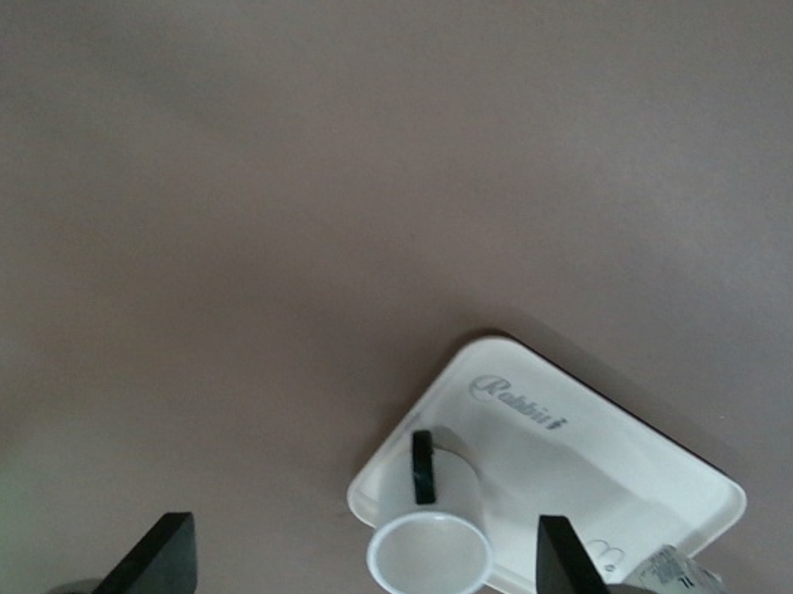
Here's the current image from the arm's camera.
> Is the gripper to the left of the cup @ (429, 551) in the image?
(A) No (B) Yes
B
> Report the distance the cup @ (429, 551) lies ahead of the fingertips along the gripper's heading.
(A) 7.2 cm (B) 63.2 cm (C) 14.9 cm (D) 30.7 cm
D
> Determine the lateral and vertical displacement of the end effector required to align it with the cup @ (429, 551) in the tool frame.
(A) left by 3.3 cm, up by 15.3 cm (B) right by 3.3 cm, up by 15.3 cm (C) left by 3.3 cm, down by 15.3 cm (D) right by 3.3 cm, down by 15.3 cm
D
